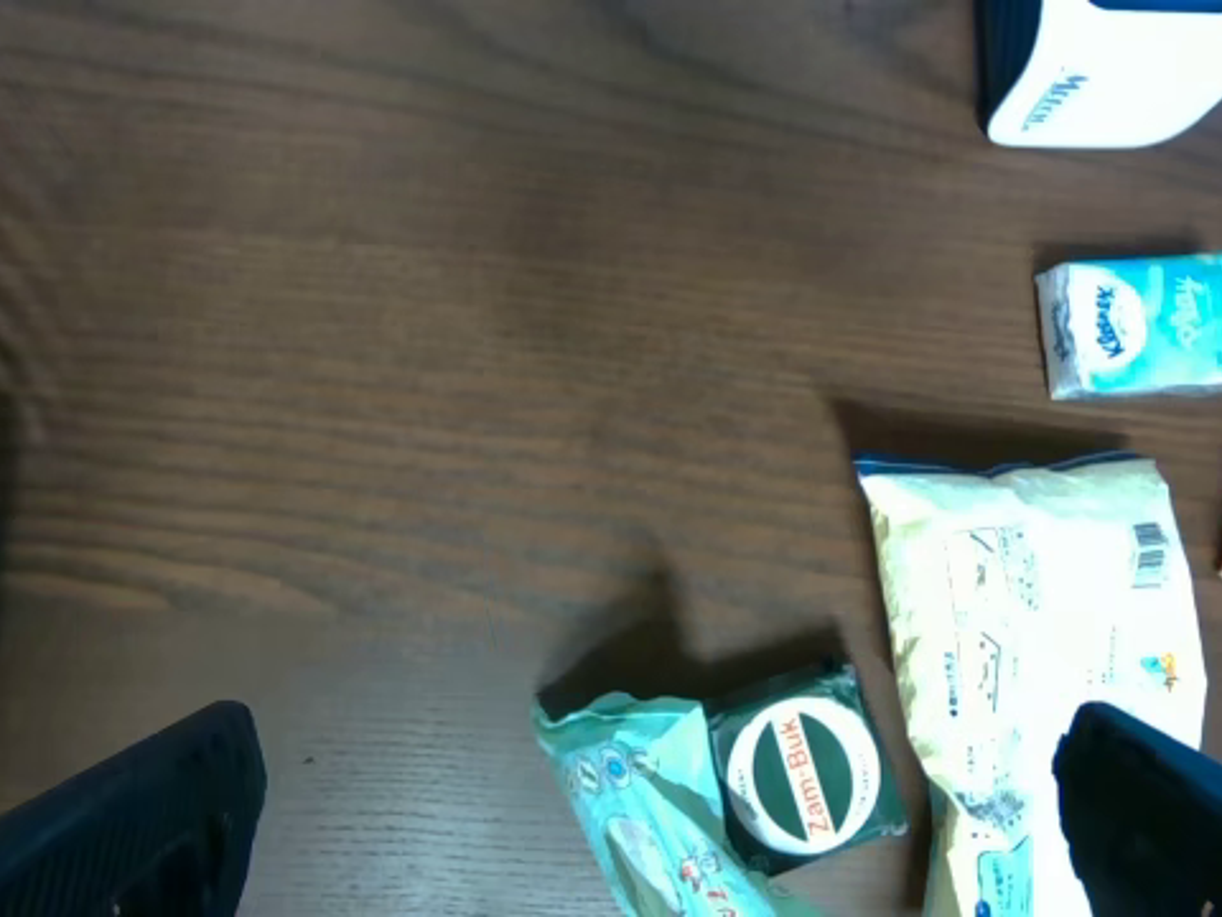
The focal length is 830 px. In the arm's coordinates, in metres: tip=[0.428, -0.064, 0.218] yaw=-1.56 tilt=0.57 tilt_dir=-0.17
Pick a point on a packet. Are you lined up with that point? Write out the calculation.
Packet: pixel (1034, 571)
Spot straight below the gripper: (581, 610)
Gap right in the image ≈ 0.148 m
Gap up in the image ≈ 0.016 m
Image right, in the arm's axes = (cos(yaw), sin(yaw)) = (cos(-1.56), sin(-1.56)) = (0.011, -1.000)
Image up, in the arm's axes = (-sin(yaw), cos(yaw)) = (1.000, 0.011)
Move = gap right × image right + gap up × image up = 0.148 × (0.011, -1.000) + 0.016 × (1.000, 0.011) = (0.018, -0.148) m
Goal = tip + move = (0.428, -0.064) + (0.018, -0.148) = (0.446, -0.212) m
Length of the move = √(0.018² + (-0.148)²) = 0.149 m
Lined up (within 0.02 m)? 0.149 ≥ 0.02, so no
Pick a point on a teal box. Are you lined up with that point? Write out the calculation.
Teal box: pixel (1146, 332)
Spot straight below the gripper: (581, 610)
Gap right in the image ≈ 0.214 m
Gap up in the image ≈ 0.108 m
Image right, in the arm's axes = (cos(yaw), sin(yaw)) = (cos(-1.56), sin(-1.56)) = (0.011, -1.000)
Image up, in the arm's axes = (-sin(yaw), cos(yaw)) = (1.000, 0.011)
Move = gap right × image right + gap up × image up = 0.214 × (0.011, -1.000) + 0.108 × (1.000, 0.011) = (0.110, -0.213) m
Goal = tip + move = (0.428, -0.064) + (0.110, -0.213) = (0.538, -0.277) m
Length of the move = √(0.110² + (-0.213)²) = 0.240 m
Lined up (within 0.02 m)? 0.240 ≥ 0.02, so no
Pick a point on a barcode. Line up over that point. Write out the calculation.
Barcode: pixel (1146, 533)
Spot straight below the gripper: (581, 610)
Gap right in the image ≈ 0.199 m
Gap up in the image ≈ 0.030 m
Image right, in the arm's axes = (cos(yaw), sin(yaw)) = (cos(-1.56), sin(-1.56)) = (0.011, -1.000)
Image up, in the arm's axes = (-sin(yaw), cos(yaw)) = (1.000, 0.011)
Move = gap right × image right + gap up × image up = 0.199 × (0.011, -1.000) + 0.030 × (1.000, 0.011) = (0.032, -0.199) m
Goal = tip + move = (0.428, -0.064) + (0.032, -0.199) = (0.460, -0.263) m
Length of the move = √(0.032² + (-0.199)²) = 0.202 m
Lined up before the move (within 0.02 m)? 0.202 ≥ 0.02, so no
